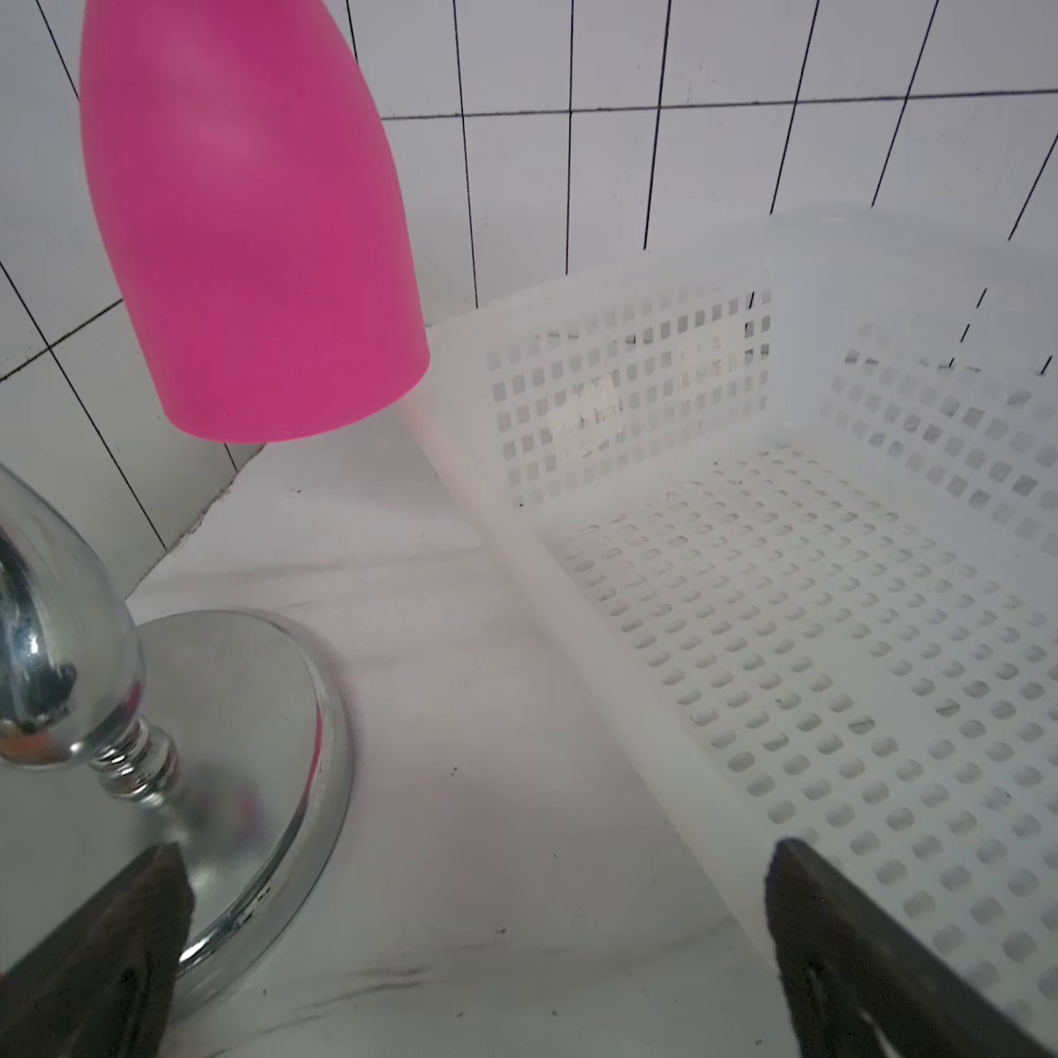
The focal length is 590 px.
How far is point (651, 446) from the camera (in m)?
0.32
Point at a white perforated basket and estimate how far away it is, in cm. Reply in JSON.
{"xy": [851, 472], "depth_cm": 30.2}
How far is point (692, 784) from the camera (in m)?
0.11
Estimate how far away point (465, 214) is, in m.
0.46
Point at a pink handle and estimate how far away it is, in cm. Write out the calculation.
Location: (245, 192)
Edges: (102, 235), (397, 180)
Size in the image = sqrt((397 - 102)^2 + (235 - 180)^2) = 300 px
Actual size ≈ 7.4 cm
Distance = focal length * actual size / size in the image = 590 * 7.4 / 300 = 14.6 cm
